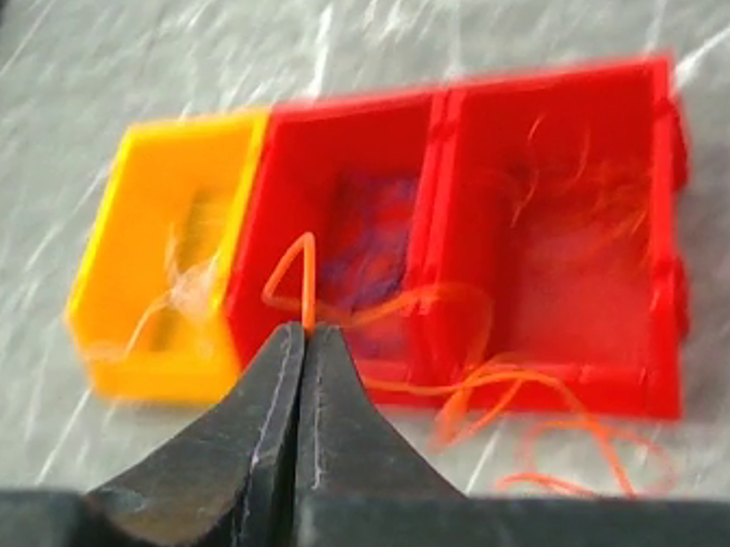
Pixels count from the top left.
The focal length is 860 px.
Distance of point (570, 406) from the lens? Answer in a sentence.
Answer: Looking through the camera, point (570, 406) is about 425 millimetres away.
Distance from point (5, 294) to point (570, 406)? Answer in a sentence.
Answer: The distance separating point (570, 406) and point (5, 294) is roughly 482 millimetres.
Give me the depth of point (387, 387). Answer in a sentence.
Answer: The camera is separated from point (387, 387) by 465 millimetres.
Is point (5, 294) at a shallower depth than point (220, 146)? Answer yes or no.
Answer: No.
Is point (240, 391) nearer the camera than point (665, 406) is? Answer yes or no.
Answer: Yes.
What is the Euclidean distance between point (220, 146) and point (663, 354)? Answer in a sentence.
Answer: As the crow flies, point (220, 146) to point (663, 354) is 319 millimetres.
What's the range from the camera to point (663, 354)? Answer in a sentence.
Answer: The distance between the camera and point (663, 354) comes out to 392 millimetres.
